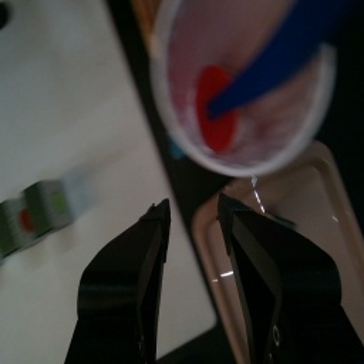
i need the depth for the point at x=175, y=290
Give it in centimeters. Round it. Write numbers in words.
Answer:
twenty-three centimetres
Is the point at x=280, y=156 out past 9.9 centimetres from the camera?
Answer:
yes
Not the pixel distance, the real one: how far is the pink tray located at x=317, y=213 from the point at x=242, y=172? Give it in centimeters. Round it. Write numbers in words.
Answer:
fourteen centimetres
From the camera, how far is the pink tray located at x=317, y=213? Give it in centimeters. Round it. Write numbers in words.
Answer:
twenty-two centimetres
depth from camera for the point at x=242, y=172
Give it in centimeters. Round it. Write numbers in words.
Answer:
thirteen centimetres
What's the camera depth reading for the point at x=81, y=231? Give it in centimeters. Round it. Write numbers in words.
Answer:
twenty-four centimetres
